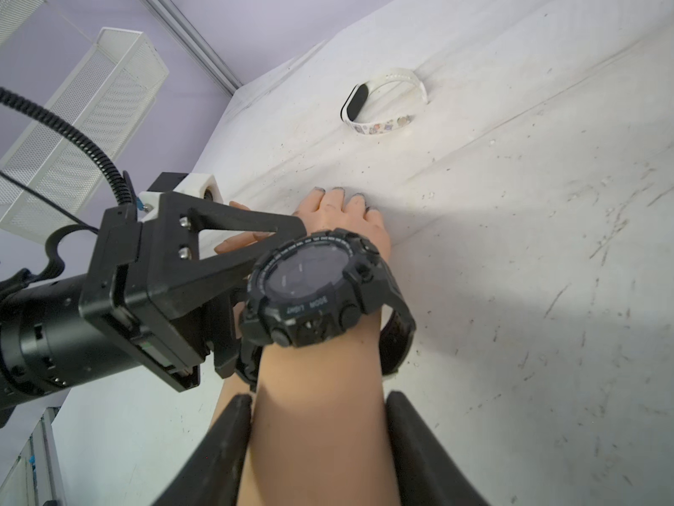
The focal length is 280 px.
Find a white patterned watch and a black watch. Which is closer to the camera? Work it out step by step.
White patterned watch: pixel (394, 74), depth ≈ 31.0 cm
Black watch: pixel (322, 281), depth ≈ 10.1 cm
Comparison: 10.1 < 31.0
Closer: black watch
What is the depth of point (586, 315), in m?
0.138
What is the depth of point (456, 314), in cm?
17.2
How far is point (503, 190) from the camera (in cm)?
18.8
